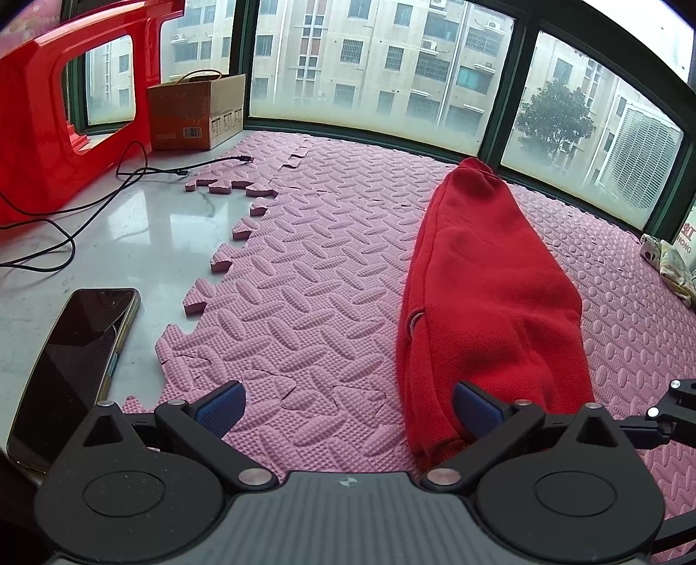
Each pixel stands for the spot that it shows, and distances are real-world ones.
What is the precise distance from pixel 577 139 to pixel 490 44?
32.0 cm

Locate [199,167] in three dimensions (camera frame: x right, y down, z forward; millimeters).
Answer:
(-240, -222, 441)

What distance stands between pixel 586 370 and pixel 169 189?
1.700ft

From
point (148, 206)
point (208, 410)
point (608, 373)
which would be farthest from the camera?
point (148, 206)

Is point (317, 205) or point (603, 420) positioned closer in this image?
point (603, 420)

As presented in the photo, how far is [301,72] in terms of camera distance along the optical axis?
23.16 inches

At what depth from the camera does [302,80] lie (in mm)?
601

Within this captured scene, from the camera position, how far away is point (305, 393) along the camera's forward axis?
0.188 m

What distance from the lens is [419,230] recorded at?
0.367 metres

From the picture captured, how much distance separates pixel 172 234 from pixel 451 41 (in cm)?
66.5

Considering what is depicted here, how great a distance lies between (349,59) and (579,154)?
606 mm

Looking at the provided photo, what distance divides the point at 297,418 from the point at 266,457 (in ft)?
0.099

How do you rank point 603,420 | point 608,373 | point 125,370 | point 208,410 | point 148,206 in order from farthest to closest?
point 148,206
point 608,373
point 125,370
point 208,410
point 603,420

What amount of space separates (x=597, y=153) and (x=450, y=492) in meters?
0.922

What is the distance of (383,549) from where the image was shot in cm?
4.2

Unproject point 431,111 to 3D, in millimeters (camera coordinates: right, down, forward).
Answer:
(184, -443, 620)

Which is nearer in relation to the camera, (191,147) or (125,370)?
(125,370)

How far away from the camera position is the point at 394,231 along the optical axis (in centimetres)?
35.3

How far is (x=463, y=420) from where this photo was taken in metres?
0.128

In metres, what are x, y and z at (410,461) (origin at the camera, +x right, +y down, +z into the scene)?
(0.034, 0.086, 0.164)

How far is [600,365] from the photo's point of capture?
9.58 inches

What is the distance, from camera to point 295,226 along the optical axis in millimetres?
332

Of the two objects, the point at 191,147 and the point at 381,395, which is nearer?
the point at 381,395
